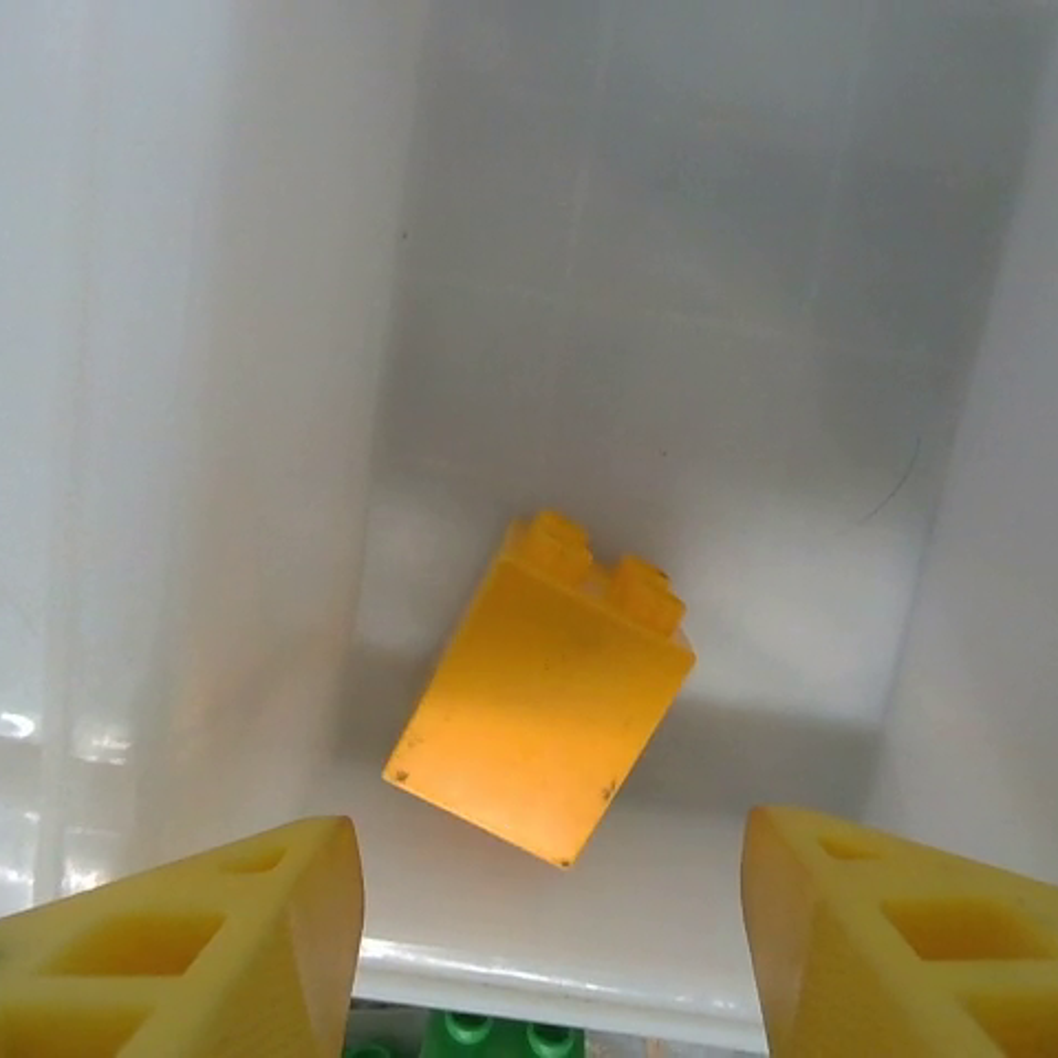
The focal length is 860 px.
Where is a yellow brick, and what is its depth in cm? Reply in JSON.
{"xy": [567, 662], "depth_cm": 12.2}
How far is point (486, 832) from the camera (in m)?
0.14
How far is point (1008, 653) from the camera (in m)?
0.12
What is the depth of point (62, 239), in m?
0.07
